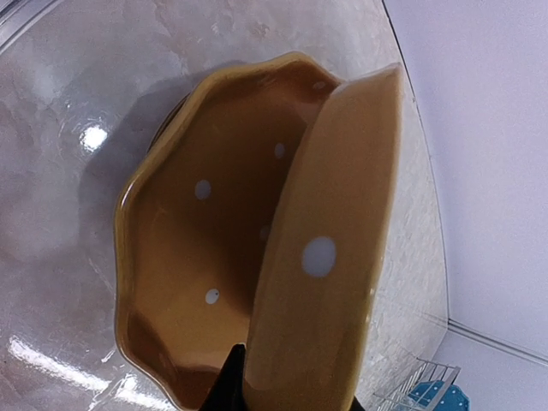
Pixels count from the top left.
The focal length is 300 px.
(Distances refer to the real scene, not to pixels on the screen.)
Measured point to point, the spot at pixel (410, 217) and the spot at pixel (79, 303) are 35.7 centimeters apart.
Judging by eye, the spot at pixel (529, 218) is 35.2 centimeters from the camera.
Looking at the spot at pixel (491, 138) and the spot at pixel (79, 303), the one further back is the spot at pixel (491, 138).
In this image, the spot at pixel (410, 217) is behind the spot at pixel (242, 106) by roughly 23.5 centimeters.
Of the two, the spot at pixel (229, 97) and the spot at pixel (233, 51), the one nearest the camera is the spot at pixel (229, 97).
